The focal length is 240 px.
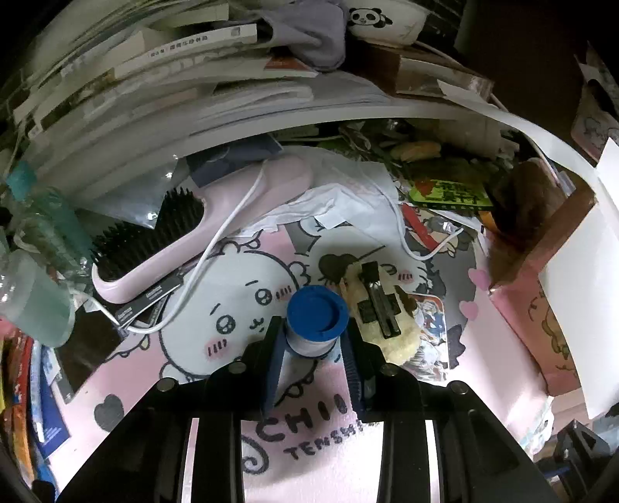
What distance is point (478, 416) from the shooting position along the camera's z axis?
0.050 metres

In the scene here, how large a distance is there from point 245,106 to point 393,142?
0.222 metres

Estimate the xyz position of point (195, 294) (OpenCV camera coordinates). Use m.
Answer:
(-0.075, 0.020, 0.143)

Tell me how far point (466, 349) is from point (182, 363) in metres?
0.194

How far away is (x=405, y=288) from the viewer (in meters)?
0.166

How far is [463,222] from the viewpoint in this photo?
19.9 centimetres

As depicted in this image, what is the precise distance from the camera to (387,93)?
0.177 m

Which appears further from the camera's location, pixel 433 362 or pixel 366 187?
pixel 366 187

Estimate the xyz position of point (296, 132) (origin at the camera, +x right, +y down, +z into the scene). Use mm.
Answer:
(-14, -143, 232)

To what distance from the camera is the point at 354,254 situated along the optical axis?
178 mm

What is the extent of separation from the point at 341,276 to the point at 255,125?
121mm

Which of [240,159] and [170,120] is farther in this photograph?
[240,159]

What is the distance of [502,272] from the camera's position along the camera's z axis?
18.8 cm

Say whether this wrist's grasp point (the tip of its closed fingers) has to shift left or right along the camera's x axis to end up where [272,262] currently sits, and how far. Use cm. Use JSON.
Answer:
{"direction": "left", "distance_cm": 2.5}

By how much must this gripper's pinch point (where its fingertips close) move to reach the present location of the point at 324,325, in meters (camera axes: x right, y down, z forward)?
(0.007, -0.006, -0.023)

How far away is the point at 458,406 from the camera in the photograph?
2.23 inches

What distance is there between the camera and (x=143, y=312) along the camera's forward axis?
12.6cm

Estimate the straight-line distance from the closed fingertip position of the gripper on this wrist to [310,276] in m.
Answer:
0.042

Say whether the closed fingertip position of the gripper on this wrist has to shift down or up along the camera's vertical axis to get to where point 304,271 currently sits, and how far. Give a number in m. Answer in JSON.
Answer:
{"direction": "up", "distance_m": 0.029}

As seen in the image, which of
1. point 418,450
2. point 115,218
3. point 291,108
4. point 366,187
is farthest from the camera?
point 366,187

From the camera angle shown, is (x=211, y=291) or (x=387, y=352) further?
(x=211, y=291)

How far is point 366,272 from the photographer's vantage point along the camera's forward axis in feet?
0.451

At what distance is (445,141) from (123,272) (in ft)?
1.301

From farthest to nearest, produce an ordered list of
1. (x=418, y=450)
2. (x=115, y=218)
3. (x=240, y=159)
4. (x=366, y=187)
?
(x=366, y=187)
(x=240, y=159)
(x=115, y=218)
(x=418, y=450)

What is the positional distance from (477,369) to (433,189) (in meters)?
0.185

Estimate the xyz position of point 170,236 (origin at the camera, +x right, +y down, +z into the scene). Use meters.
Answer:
(-0.086, -0.017, 0.129)

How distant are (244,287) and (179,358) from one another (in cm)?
6.3
